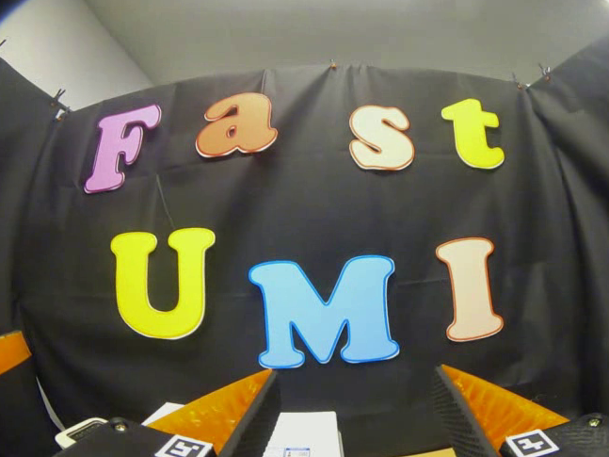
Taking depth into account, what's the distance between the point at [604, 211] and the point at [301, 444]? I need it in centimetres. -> 99.4 centimetres.
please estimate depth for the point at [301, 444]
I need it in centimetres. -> 42.1 centimetres.
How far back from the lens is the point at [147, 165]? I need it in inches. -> 30.7 inches.
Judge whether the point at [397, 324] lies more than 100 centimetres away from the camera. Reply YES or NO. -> NO.
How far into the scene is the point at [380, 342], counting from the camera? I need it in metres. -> 0.678 metres.
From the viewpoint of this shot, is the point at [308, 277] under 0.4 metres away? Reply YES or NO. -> NO.
